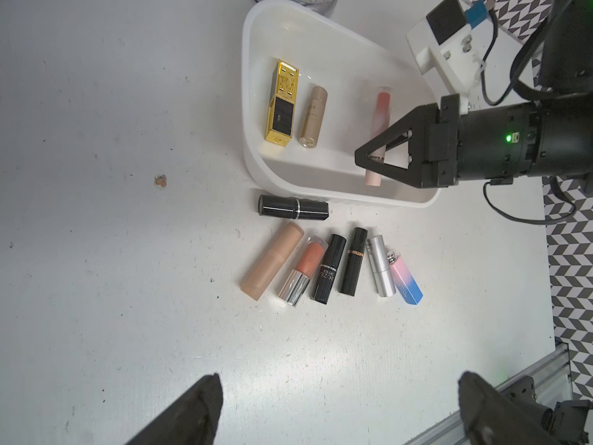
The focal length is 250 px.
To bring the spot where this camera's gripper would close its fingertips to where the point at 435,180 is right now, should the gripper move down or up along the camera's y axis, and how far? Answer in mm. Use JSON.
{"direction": "up", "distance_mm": 91}

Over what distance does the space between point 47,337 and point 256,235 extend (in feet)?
0.575

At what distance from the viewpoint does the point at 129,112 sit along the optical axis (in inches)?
9.88

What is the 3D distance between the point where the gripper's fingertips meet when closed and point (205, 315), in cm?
18.9

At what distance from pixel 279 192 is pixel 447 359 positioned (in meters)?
0.369

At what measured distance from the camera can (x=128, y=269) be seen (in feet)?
0.765

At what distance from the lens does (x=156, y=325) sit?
0.769 feet

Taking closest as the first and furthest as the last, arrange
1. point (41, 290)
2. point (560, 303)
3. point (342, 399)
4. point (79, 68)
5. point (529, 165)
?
point (529, 165)
point (41, 290)
point (79, 68)
point (342, 399)
point (560, 303)

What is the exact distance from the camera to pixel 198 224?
0.847 ft

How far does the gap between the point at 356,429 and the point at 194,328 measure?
0.231m

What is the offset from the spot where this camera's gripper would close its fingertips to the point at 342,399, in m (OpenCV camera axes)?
(0.045, 0.149, 0.200)

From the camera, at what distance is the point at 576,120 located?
0.523ft

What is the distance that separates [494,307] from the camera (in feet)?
1.418

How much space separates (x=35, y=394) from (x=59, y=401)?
0.015 metres

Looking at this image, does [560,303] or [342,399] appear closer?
[342,399]

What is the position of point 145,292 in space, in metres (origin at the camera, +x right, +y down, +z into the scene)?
(-0.132, 0.059, 0.235)

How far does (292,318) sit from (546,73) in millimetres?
299

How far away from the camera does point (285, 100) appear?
0.286 metres

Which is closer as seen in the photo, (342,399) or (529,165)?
(529,165)

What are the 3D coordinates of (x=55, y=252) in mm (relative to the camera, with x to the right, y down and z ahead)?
(-186, 23, 219)

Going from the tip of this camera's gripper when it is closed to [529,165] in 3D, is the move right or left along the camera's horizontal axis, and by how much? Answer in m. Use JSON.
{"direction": "right", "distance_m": 0.177}

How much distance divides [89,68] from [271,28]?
6.43 inches

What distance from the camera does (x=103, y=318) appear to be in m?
0.223

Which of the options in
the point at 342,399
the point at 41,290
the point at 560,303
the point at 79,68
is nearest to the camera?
the point at 41,290

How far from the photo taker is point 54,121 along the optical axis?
0.759 feet

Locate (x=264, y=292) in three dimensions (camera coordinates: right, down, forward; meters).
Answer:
(-0.032, 0.073, 0.274)
